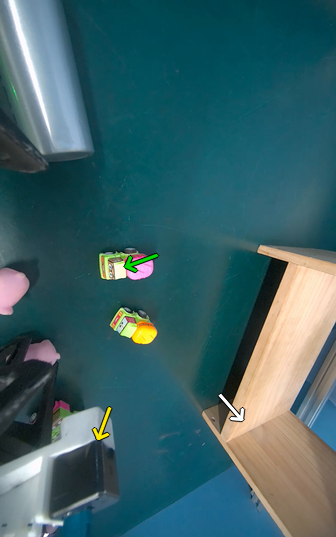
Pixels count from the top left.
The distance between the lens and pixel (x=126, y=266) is twenty centimetres.
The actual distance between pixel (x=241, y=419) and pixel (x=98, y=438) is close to thirty-six centimetres.
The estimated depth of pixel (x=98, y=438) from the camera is thirteen centimetres.
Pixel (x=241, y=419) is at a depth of thirty-six centimetres.
